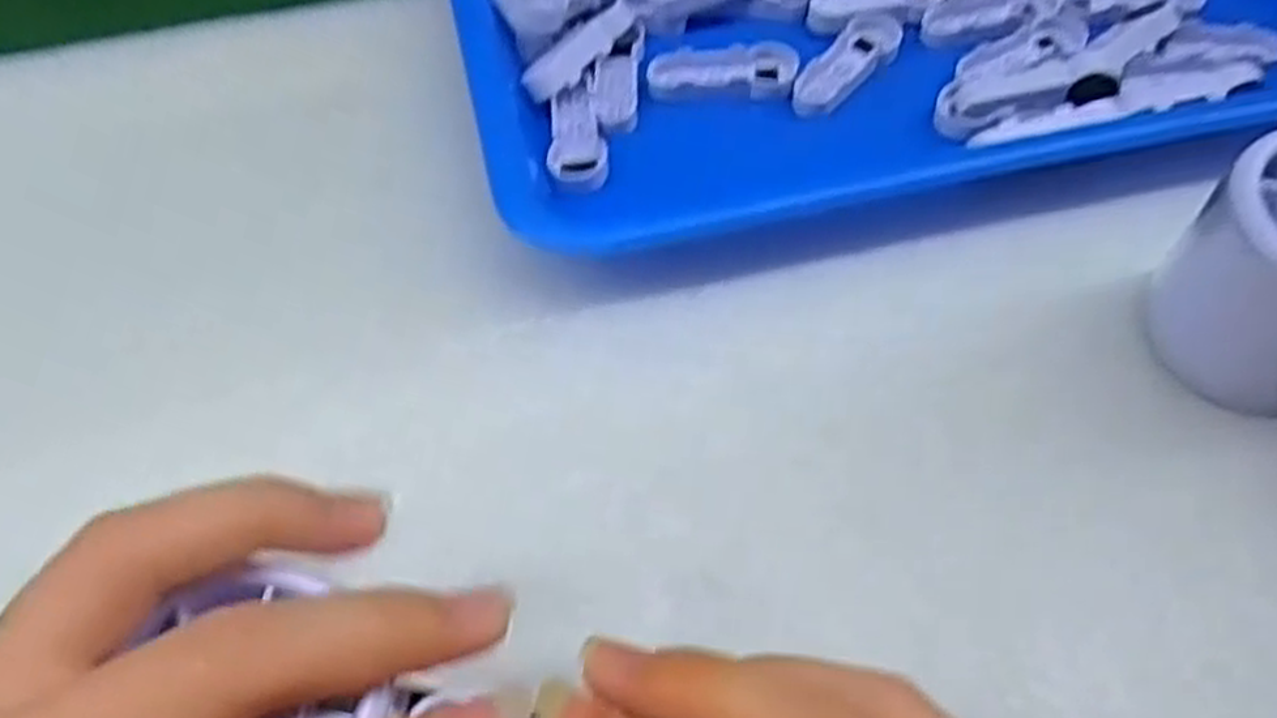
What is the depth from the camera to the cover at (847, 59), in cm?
36.4
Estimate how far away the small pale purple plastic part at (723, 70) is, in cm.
35.9
